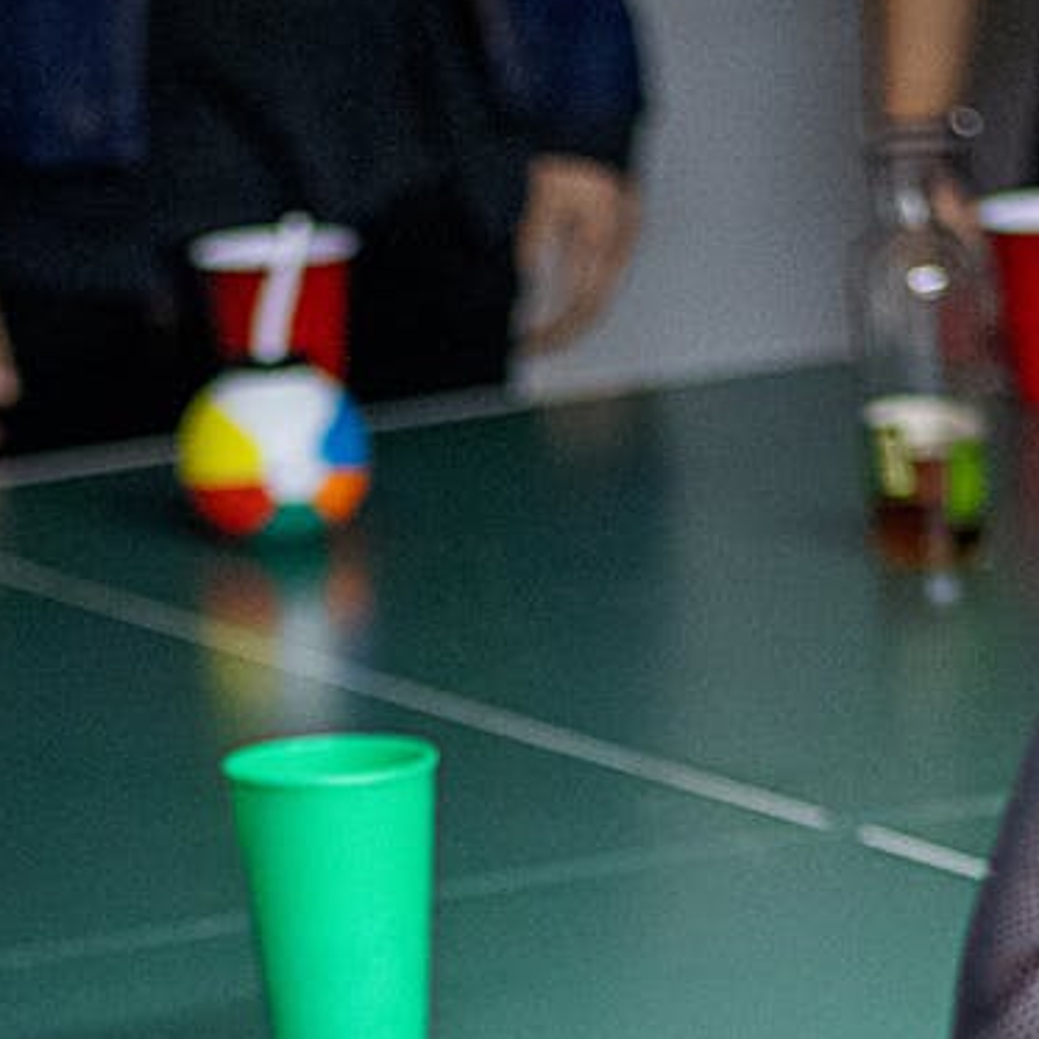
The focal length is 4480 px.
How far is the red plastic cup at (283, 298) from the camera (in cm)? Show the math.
Endpoints: (283, 218), (283, 365)
Physical size ≈ 10.9 cm
Apparent size = 365 - 218 = 147 px
Distance from the camera = focal length × physical size / apparent size = 4480 × 10.9 / 147 = 332.2 cm
